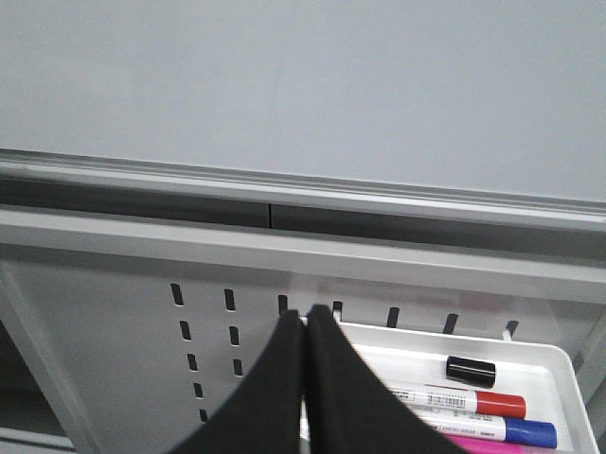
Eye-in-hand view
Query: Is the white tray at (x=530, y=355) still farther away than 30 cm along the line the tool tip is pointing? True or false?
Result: false
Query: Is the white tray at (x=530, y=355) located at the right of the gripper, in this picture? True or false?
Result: true
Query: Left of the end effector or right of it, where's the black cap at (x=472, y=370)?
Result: right
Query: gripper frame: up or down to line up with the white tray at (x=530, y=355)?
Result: down
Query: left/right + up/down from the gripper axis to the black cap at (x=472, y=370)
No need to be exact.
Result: right by 0.12 m and down by 0.15 m
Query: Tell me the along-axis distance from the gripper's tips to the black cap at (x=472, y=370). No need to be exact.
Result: 0.18 m
